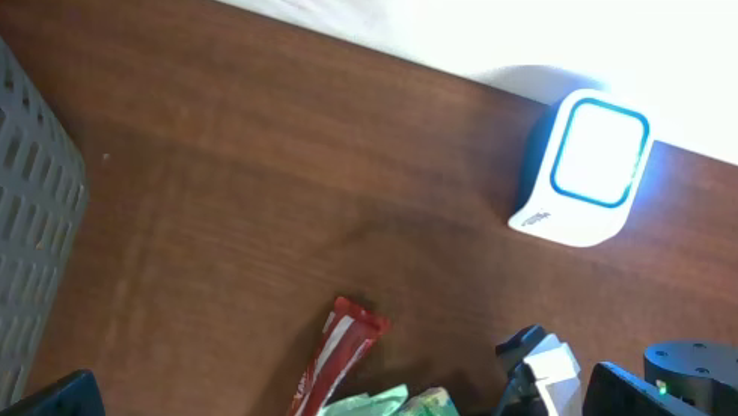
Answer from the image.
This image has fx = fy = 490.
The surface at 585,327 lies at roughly 0.48 metres from the camera.
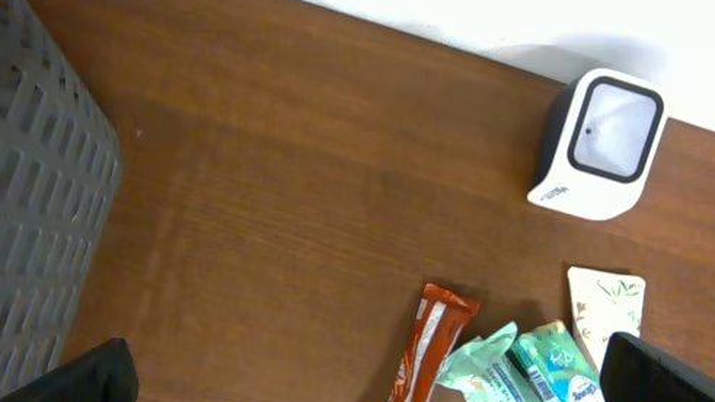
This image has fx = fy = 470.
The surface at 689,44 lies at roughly 0.40 metres from the camera.
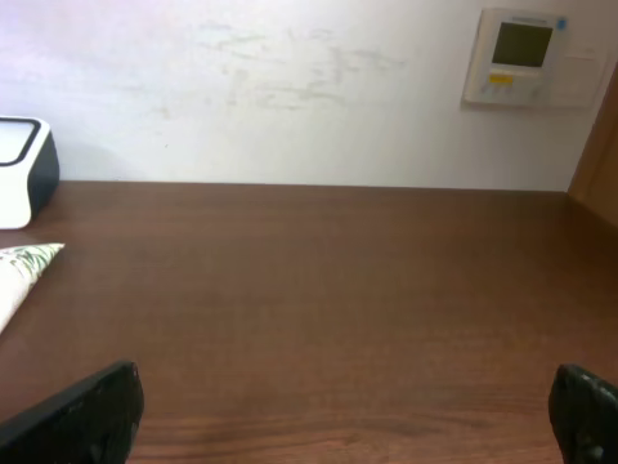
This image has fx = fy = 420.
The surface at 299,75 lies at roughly 0.56 metres from the camera.
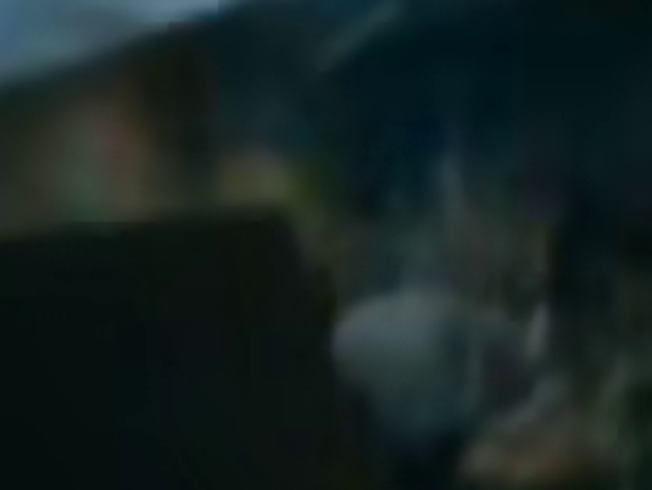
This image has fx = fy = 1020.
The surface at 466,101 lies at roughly 1.61 metres from the camera.
